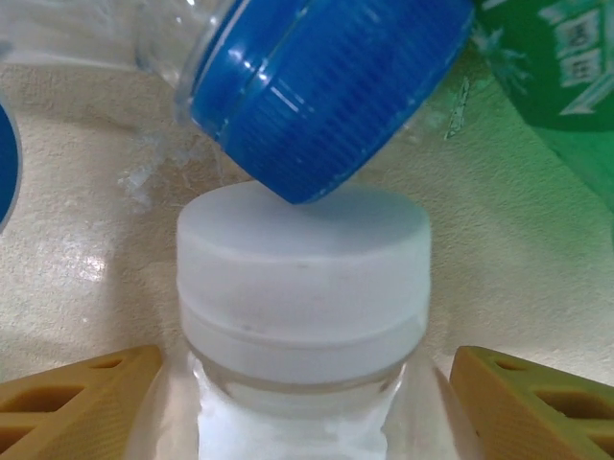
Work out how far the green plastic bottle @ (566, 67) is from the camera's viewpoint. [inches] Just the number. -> 1.5
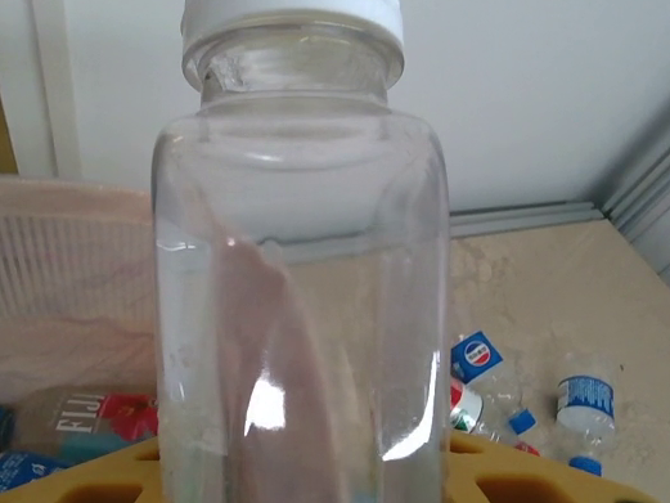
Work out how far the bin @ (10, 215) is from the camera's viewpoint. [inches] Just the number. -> 9.4
